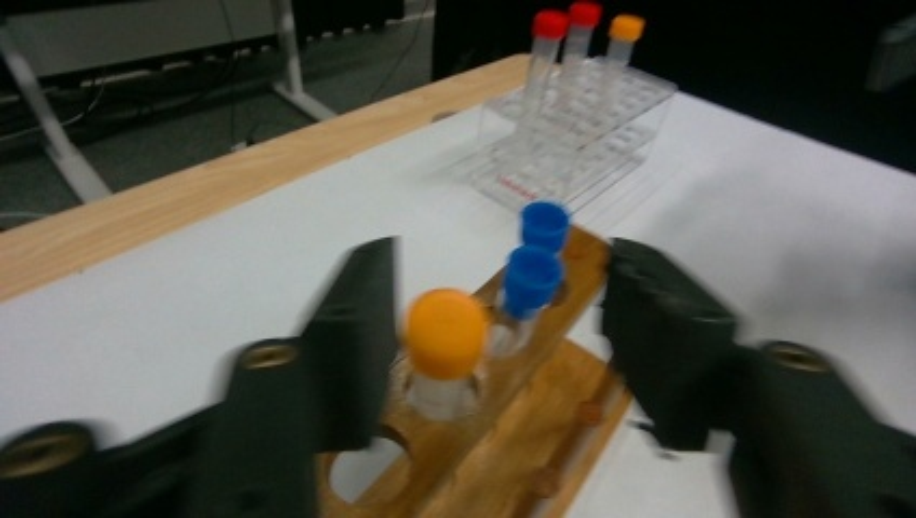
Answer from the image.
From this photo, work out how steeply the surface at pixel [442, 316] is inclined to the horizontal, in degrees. 9°
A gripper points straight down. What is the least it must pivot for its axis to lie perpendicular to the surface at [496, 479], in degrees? 1°
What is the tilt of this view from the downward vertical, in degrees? 48°
